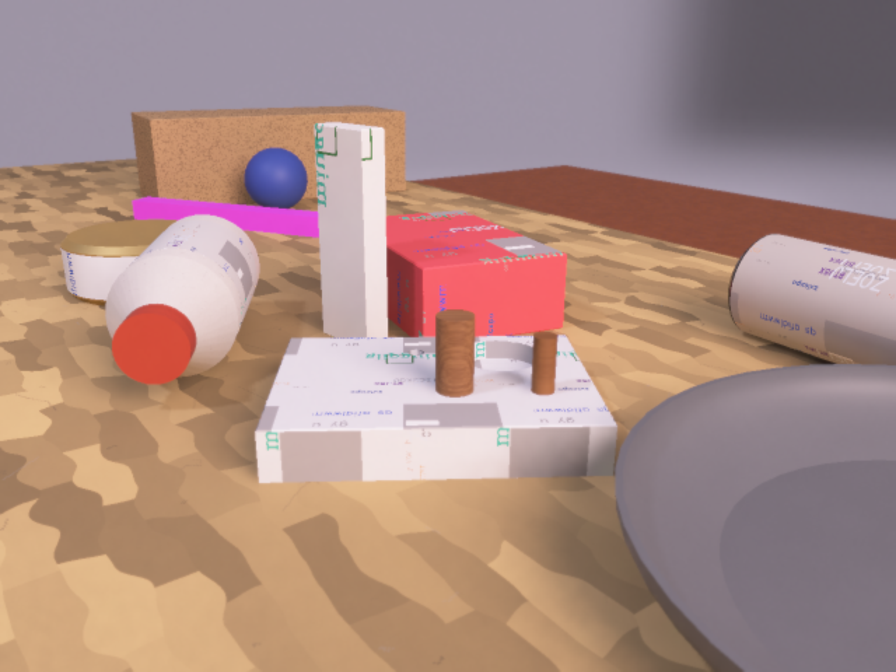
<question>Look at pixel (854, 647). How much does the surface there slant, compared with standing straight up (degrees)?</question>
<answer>Roughly 90 deg.</answer>
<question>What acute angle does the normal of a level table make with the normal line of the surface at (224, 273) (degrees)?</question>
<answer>Roughly 53 deg.</answer>
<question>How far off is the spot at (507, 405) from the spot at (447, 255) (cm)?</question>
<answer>Roughly 14 centimetres.</answer>
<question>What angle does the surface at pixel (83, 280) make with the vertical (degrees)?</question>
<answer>Roughly 0 deg.</answer>
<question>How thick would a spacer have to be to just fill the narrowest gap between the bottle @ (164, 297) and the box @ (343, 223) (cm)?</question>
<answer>Roughly 3 centimetres.</answer>
